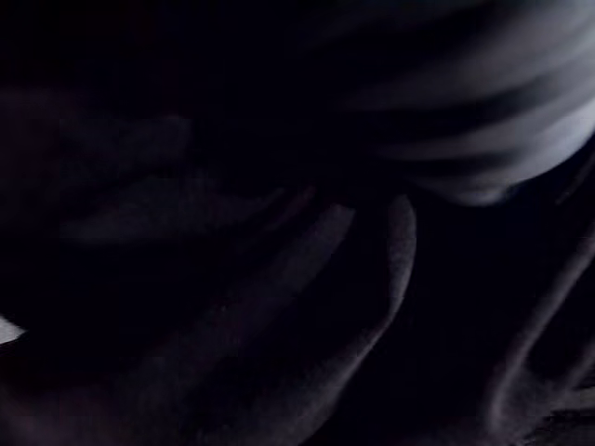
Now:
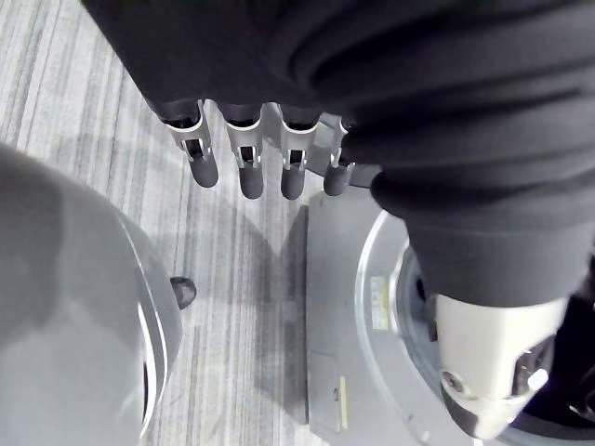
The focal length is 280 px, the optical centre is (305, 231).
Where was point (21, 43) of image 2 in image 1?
out of view
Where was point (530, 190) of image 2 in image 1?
moved
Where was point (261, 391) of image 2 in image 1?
out of view
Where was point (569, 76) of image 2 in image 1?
moved
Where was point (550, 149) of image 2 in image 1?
moved
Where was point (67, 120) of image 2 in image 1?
out of view
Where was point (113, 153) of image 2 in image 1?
out of view
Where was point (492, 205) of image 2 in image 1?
moved
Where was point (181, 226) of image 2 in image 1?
out of view
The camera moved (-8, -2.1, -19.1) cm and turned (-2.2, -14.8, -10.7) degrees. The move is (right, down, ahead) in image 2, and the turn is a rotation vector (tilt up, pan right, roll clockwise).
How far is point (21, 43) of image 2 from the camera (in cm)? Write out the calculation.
Match in image 1: out of view, so can't triangulate
Depth by eye ≈ 48.4 cm
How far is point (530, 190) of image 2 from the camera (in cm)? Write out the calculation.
Match in image 1: it moved, so can't triangulate
Depth by eye ≈ 5.4 cm
